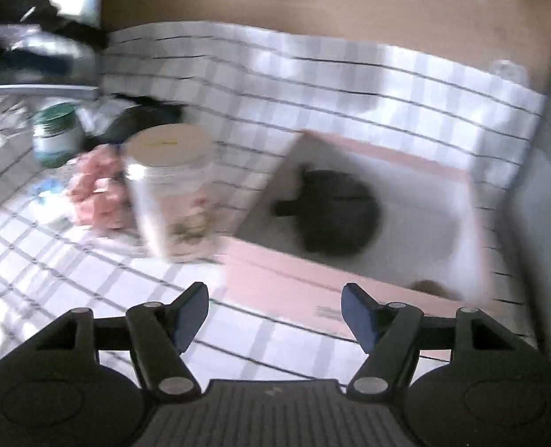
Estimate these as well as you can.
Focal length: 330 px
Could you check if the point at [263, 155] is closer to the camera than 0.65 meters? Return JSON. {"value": true}
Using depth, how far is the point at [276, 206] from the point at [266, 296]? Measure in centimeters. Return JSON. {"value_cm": 9}
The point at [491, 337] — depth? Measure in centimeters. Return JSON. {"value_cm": 7}
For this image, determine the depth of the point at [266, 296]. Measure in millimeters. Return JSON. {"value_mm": 235}
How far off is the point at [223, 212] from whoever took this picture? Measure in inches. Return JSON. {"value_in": 14}
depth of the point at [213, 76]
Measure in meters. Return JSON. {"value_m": 0.41}
